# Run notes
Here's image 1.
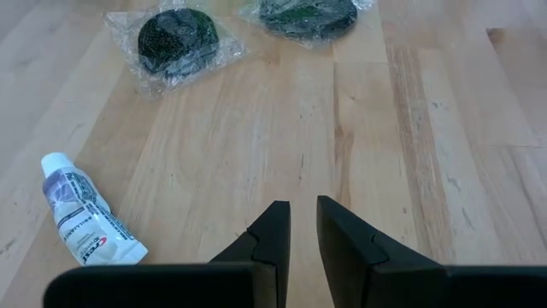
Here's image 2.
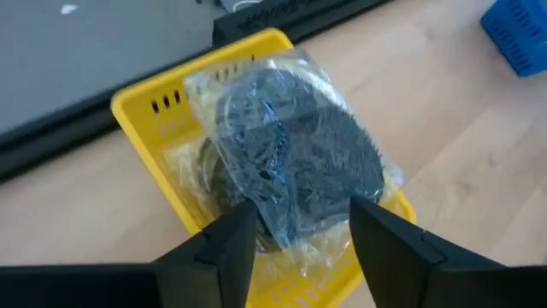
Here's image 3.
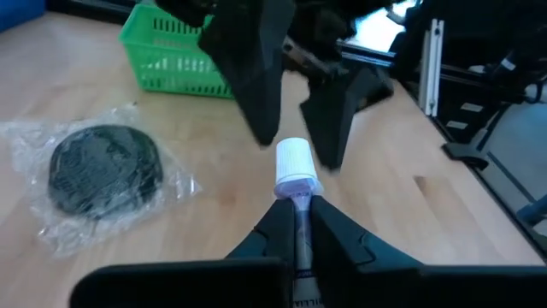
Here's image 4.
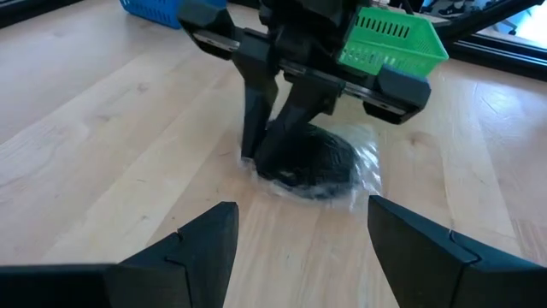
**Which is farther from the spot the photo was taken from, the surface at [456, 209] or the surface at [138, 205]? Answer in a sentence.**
Checking the surface at [456, 209] against the surface at [138, 205], the farther from the camera turns out to be the surface at [456, 209].

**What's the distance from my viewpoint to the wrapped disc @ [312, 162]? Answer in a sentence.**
The range from the camera to the wrapped disc @ [312, 162] is 21.1 centimetres.

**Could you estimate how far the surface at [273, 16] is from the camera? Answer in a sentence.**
The estimated depth of the surface at [273, 16] from the camera is 18.0 centimetres.

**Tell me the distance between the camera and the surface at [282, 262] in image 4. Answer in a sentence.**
Looking through the camera, the surface at [282, 262] in image 4 is about 16.8 centimetres away.

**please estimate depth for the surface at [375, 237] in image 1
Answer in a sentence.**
Along the camera's viewing axis, the surface at [375, 237] in image 1 is 7.1 centimetres out.

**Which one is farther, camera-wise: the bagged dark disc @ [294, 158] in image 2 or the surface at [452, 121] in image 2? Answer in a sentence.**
Of the pair the bagged dark disc @ [294, 158] in image 2 and the surface at [452, 121] in image 2, the one farther out is the surface at [452, 121] in image 2.

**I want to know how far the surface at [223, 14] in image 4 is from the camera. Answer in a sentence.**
The surface at [223, 14] in image 4 sits 19.3 centimetres from the camera.

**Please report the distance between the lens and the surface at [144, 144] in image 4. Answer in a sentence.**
The distance between the camera and the surface at [144, 144] in image 4 comes out to 22.0 centimetres.

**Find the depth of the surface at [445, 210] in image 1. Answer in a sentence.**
The distance between the lens and the surface at [445, 210] in image 1 is 17.4 centimetres.

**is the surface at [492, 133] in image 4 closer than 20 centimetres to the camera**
no

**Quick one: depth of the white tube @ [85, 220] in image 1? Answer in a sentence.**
Looking through the camera, the white tube @ [85, 220] in image 1 is about 15.9 centimetres away.

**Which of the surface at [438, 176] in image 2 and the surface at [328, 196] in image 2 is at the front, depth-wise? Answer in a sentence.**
Depth-wise, of the surface at [438, 176] in image 2 and the surface at [328, 196] in image 2, the nearer is the surface at [328, 196] in image 2.

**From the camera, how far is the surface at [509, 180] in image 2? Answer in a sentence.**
Along the camera's viewing axis, the surface at [509, 180] in image 2 is 27.2 centimetres out.

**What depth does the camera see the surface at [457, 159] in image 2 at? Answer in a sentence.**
As far as I can tell, the surface at [457, 159] in image 2 is 26.2 centimetres from the camera.

